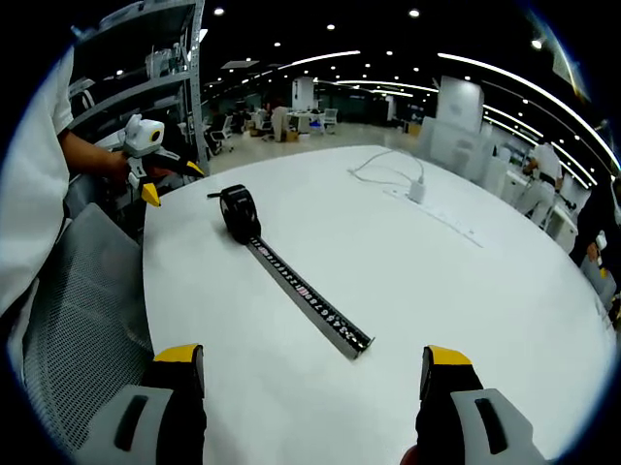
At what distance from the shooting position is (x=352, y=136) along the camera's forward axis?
13.238 ft

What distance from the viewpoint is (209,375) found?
0.159m

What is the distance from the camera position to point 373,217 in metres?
0.399

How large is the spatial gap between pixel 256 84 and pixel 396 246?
18.912 feet

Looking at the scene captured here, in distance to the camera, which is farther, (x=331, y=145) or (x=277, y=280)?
(x=331, y=145)

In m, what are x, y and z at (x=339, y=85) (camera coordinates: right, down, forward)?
(0.710, -4.397, 4.320)

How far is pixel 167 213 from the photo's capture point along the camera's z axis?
1.348 ft

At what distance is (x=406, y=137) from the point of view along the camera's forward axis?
444.6 centimetres

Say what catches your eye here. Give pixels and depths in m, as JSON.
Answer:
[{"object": "table", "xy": [194, 229], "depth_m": 0.350}]

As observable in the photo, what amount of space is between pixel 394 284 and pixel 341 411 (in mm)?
180

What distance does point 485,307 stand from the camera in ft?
0.741

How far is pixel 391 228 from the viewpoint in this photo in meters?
0.374

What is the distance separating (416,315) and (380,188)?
15.28 inches

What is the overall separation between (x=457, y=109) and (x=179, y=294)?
512.6 cm

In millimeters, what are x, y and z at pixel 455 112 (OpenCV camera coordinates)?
(3038, -2858, 2889)

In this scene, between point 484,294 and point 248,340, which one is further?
point 484,294

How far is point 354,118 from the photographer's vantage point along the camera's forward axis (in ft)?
15.878

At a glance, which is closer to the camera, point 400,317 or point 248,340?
point 248,340
